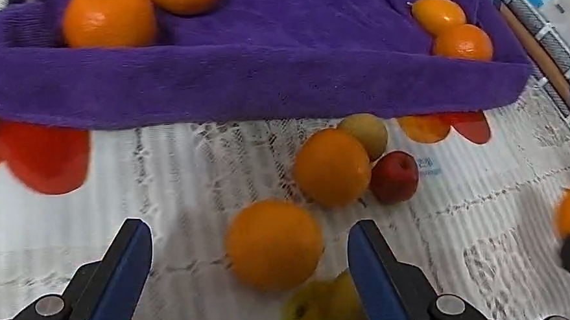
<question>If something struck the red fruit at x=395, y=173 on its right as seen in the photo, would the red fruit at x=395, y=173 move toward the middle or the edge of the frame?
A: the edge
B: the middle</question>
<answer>B</answer>
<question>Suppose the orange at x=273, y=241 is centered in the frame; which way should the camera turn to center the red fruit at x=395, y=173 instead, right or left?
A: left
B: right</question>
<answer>B</answer>
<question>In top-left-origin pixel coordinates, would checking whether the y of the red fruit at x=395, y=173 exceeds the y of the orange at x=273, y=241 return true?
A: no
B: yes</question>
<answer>A</answer>
